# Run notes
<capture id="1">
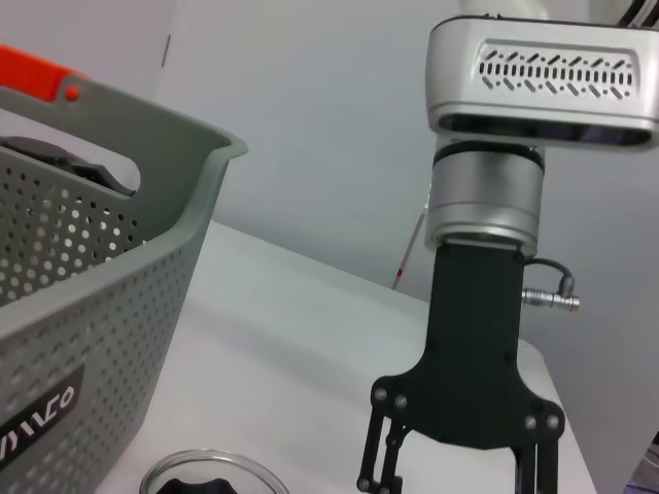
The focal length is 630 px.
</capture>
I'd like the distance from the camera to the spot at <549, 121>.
About 24 cm.
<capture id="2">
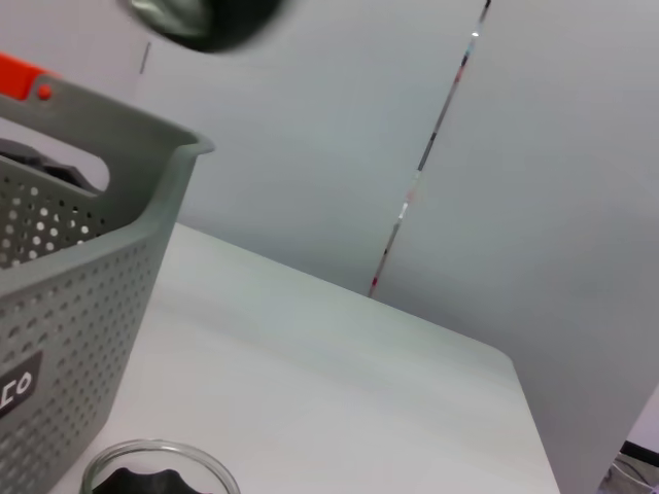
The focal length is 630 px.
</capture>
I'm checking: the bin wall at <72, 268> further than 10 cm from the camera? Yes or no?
Yes.
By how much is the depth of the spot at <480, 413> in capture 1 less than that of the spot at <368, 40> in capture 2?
52 cm.
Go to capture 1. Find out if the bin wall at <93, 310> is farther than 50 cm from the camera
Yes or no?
No.
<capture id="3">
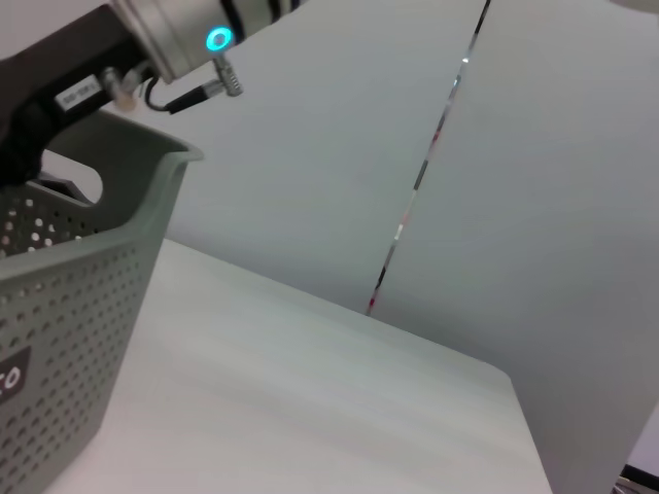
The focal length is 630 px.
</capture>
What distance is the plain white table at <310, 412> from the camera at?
About 52 cm.
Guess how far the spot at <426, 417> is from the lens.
About 59 cm.
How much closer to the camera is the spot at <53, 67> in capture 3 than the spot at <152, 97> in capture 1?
50 cm.
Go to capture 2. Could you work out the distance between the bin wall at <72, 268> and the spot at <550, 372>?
About 75 cm.
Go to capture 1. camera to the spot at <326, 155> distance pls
About 83 cm.
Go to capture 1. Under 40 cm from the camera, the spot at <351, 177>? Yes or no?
No.
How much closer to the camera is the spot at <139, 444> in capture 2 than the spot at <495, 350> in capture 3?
46 cm.
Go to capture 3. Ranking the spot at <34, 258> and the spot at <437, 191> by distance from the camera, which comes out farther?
The spot at <437, 191>.
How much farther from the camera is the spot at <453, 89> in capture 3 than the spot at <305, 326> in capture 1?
19 cm.
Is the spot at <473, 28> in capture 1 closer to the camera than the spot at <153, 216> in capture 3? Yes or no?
Yes.
